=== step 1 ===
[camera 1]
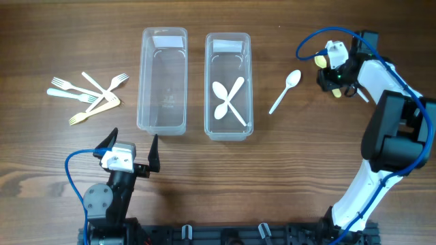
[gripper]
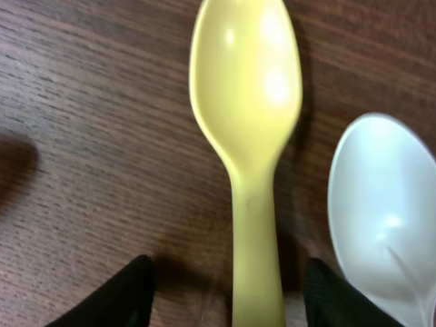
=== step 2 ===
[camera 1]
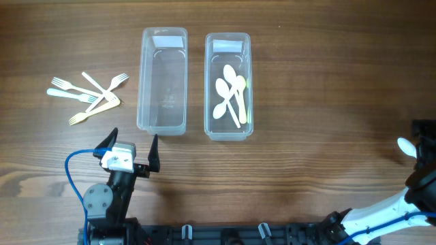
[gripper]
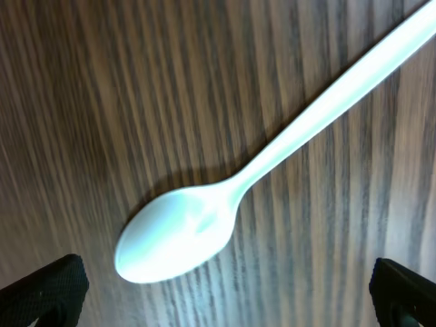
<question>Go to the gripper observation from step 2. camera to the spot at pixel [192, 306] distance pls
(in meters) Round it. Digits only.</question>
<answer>0.14</answer>
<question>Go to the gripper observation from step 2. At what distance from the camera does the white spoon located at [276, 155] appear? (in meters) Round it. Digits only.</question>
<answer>0.11</answer>
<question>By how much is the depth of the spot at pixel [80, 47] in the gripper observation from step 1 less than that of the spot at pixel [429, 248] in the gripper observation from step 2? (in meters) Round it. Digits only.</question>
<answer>0.03</answer>
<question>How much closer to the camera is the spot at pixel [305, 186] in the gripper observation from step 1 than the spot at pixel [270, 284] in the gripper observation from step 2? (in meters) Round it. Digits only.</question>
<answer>0.04</answer>
